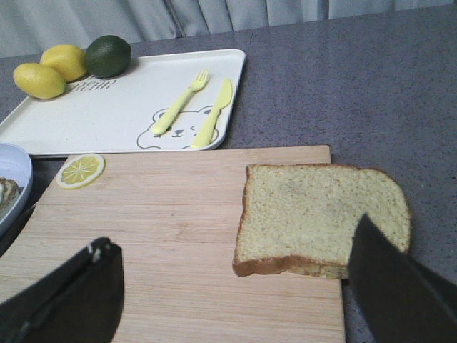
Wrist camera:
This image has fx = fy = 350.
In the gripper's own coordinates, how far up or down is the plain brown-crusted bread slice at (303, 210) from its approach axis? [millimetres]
Shift 77 millimetres down.
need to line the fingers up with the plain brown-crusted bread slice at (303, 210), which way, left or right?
Right, judging by the image.
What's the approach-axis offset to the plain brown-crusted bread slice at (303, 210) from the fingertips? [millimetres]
180 millimetres.
